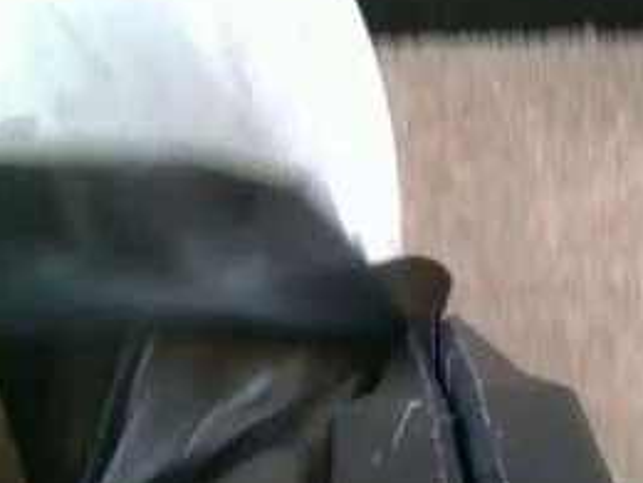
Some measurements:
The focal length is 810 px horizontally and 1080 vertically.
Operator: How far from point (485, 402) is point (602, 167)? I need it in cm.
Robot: 37.7 cm.
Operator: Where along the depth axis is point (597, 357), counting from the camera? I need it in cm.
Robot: 40.3 cm.
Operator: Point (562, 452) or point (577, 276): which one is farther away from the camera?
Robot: Point (577, 276).
